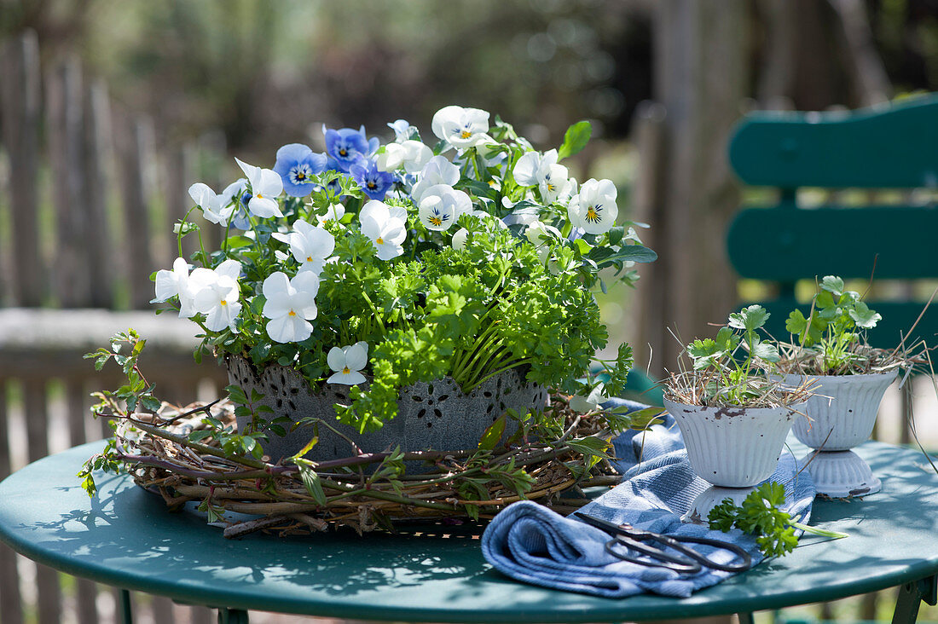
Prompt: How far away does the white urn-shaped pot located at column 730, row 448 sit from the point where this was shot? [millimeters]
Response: Approx. 1014 millimeters.

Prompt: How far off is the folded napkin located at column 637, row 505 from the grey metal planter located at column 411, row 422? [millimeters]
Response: Approx. 192 millimeters.

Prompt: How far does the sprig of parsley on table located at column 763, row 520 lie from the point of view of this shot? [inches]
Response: Approx. 37.8 inches.

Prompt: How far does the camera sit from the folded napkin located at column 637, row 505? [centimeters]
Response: Approx. 103.7 centimeters.

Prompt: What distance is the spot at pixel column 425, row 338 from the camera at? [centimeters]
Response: Approx. 98.2 centimeters.

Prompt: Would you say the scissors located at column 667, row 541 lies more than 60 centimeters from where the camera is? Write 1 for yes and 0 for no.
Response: 1

